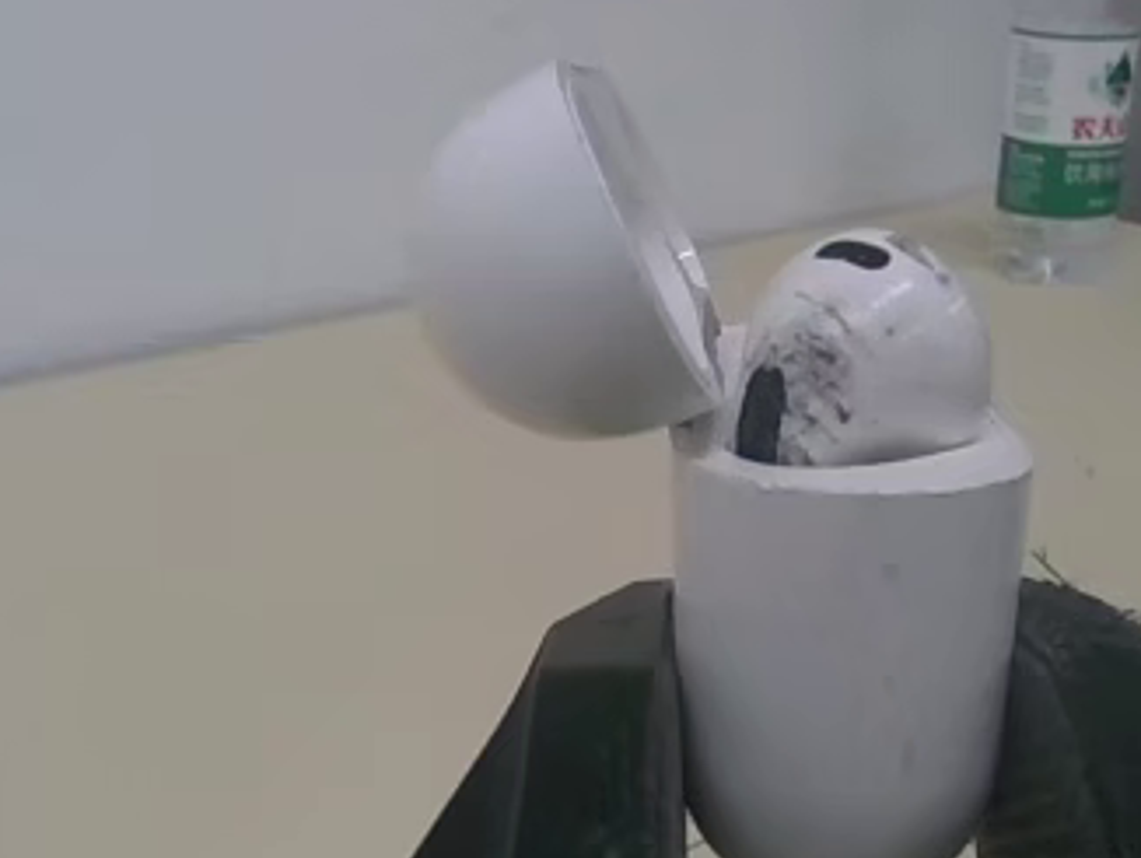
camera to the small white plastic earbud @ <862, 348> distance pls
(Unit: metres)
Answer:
0.075
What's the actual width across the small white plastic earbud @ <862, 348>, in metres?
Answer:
0.014
